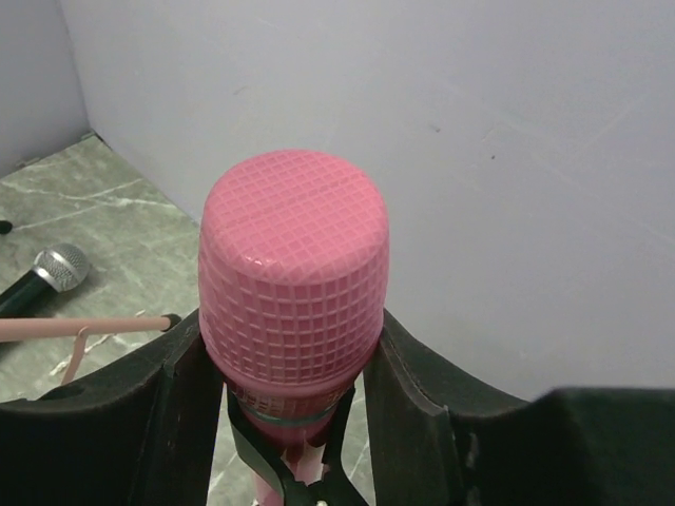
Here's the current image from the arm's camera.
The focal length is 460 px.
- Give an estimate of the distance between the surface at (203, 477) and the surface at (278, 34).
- Roughly 0.299 m in a straight line.
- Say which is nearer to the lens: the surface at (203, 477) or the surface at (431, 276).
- It looks like the surface at (203, 477) is nearer.
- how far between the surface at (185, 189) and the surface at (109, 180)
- ~0.123 m
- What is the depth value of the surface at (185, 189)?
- It's about 0.537 m away.
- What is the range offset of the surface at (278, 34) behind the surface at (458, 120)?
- Around 0.058 m, I think.
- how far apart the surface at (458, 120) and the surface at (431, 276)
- I get 0.123 m.
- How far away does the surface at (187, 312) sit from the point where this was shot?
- It's about 0.484 m away.
